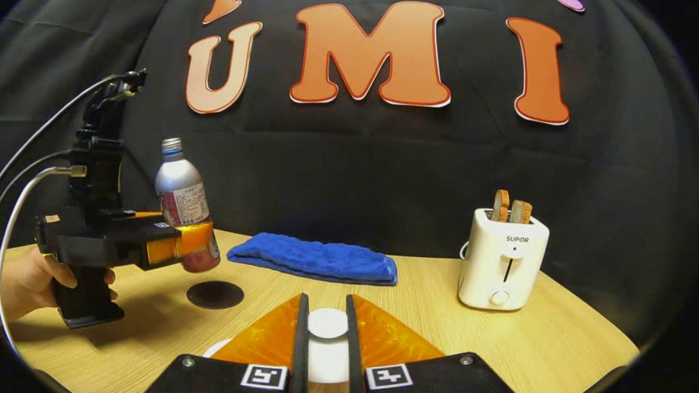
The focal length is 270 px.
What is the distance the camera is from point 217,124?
63.7cm

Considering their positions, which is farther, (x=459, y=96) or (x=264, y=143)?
(x=264, y=143)

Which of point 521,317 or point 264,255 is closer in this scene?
point 521,317

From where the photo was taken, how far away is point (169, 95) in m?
0.66

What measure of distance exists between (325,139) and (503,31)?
1.716 feet

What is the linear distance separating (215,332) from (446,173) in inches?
20.64

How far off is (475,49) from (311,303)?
640 mm

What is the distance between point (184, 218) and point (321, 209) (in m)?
0.39

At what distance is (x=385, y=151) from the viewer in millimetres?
543

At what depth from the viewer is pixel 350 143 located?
55.9 centimetres

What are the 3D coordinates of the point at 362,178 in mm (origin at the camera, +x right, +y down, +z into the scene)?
(28, -45, 572)

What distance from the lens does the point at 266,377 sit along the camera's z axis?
0.06 meters

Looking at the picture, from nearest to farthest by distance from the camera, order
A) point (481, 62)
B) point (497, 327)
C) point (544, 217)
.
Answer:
point (497, 327) < point (481, 62) < point (544, 217)

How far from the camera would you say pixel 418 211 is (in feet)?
1.84

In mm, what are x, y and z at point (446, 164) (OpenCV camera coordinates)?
(207, -74, 514)

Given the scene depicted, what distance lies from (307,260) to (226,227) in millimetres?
340

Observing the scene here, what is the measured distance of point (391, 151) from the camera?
0.54 metres

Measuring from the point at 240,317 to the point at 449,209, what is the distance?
468 millimetres

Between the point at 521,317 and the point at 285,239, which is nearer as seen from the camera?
the point at 521,317

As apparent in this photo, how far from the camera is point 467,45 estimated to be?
0.42 metres

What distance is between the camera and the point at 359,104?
53.1 centimetres

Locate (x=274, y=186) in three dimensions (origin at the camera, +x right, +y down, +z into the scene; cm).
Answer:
(-18.8, -2.8, 63.2)

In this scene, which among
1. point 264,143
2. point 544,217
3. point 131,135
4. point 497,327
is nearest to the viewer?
point 497,327
